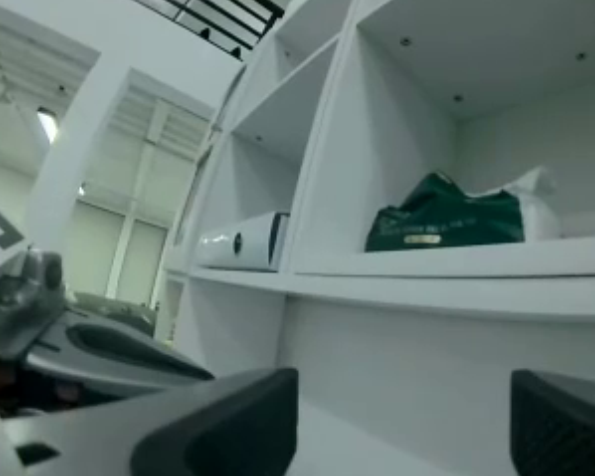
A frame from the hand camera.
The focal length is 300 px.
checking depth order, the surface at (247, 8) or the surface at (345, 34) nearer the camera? That's the surface at (345, 34).
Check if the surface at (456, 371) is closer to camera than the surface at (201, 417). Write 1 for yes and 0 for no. 0
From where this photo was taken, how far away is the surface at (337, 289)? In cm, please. Looks like 20.4 cm.
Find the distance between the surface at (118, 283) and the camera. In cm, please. Around 634.8 cm.
